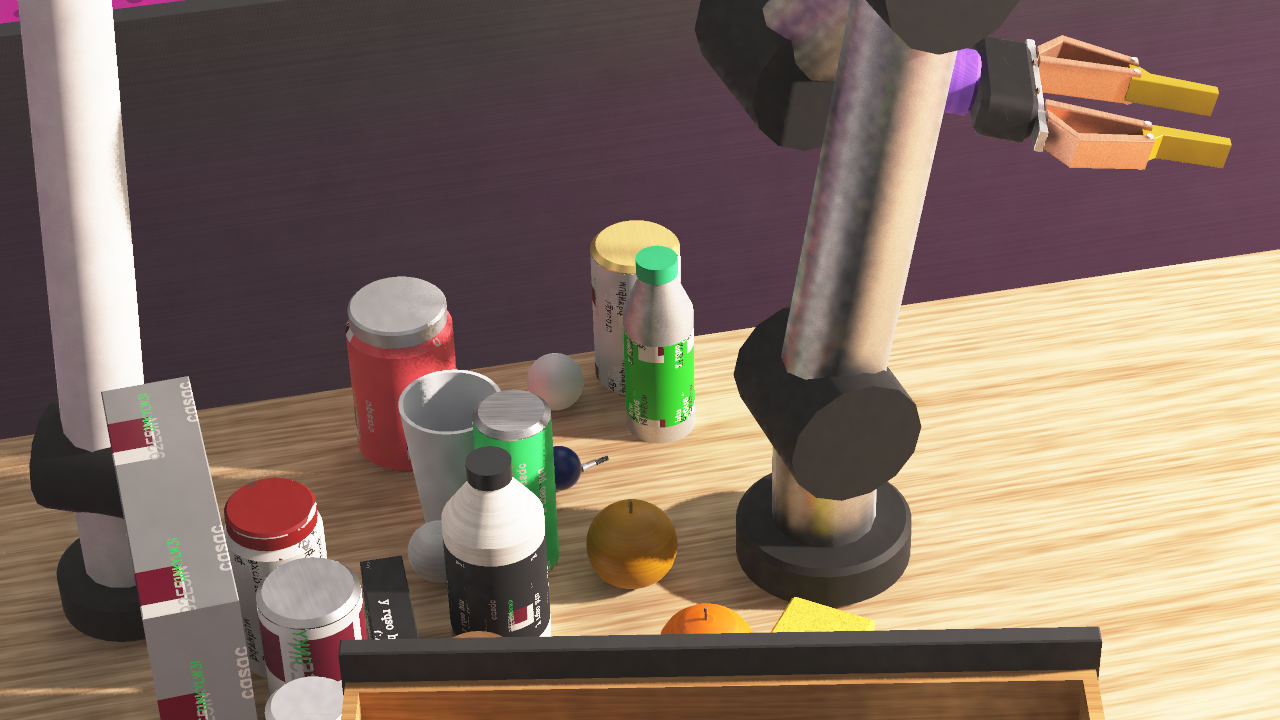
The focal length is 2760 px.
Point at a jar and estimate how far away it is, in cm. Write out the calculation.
Pixel: (393, 357)
Endpoints: (351, 379), (455, 368)
Size in pixels = sqrt((455 - 351)^2 + (379 - 368)^2) = 105 px
True size ≈ 7.4 cm
Distance from the camera = focal length * true size / size in pixels = 2760 * 7.4 / 105 = 194.5 cm
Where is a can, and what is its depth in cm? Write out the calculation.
Pixel: (308, 618)
Endpoints: (260, 630), (363, 615)
Size in pixels = sqrt((363 - 260)^2 + (630 - 615)^2) = 104 px
True size ≈ 6.4 cm
Distance from the camera = focal length * true size / size in pixels = 2760 * 6.4 / 104 = 169.8 cm
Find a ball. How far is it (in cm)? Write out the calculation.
Pixel: (556, 380)
Endpoints: (534, 362), (578, 396)
Size in pixels = sqrt((578 - 534)^2 + (396 - 362)^2) = 56 px
True size ≈ 4.1 cm
Distance from the camera = focal length * true size / size in pixels = 2760 * 4.1 / 56 = 202.1 cm
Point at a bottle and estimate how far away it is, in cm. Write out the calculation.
Pixel: (659, 350)
Endpoints: (624, 345), (693, 343)
Size in pixels = sqrt((693 - 624)^2 + (345 - 343)^2) = 69 px
True size ≈ 5.0 cm
Distance from the camera = focal length * true size / size in pixels = 2760 * 5.0 / 69 = 200.0 cm
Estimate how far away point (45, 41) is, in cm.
166.2
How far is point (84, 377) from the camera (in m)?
1.770
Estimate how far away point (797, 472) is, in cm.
180.3
